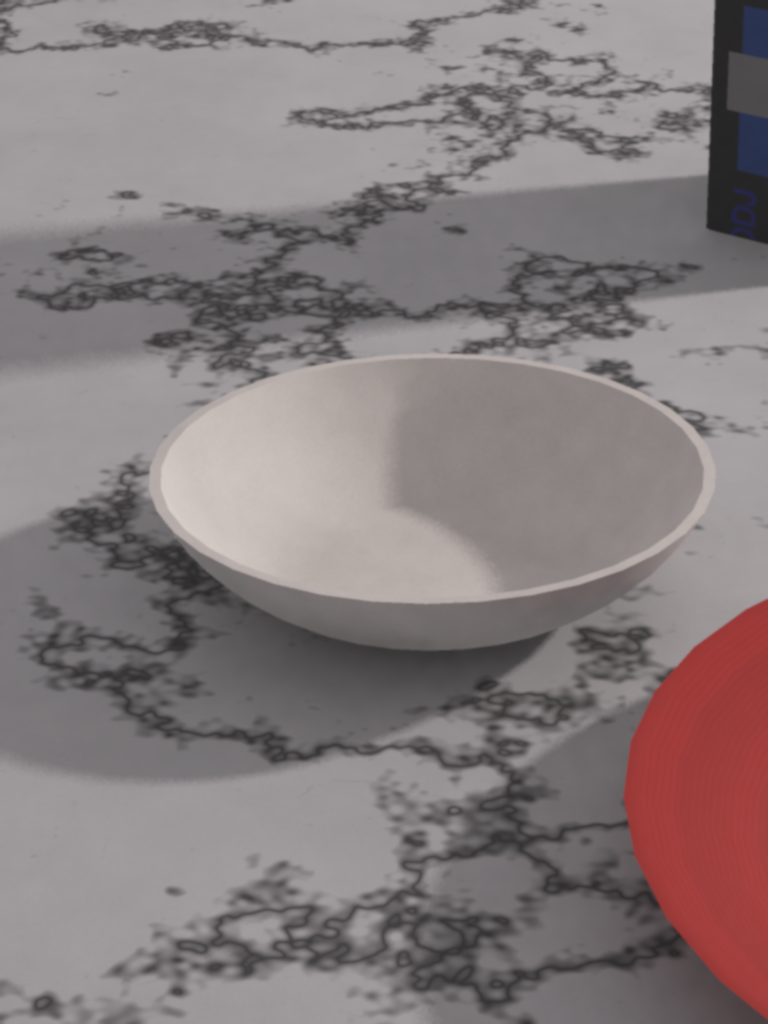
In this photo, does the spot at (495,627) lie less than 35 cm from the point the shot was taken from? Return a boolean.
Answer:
False
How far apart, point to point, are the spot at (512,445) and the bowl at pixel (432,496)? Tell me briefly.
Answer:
About 2.6 cm, straight-line.
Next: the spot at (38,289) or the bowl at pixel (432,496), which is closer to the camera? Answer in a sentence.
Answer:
Pretty sure it's the bowl at pixel (432,496).
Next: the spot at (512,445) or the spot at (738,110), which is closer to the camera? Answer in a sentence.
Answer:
I'd say the spot at (512,445).
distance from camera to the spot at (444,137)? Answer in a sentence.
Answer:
That's 106.8 cm.
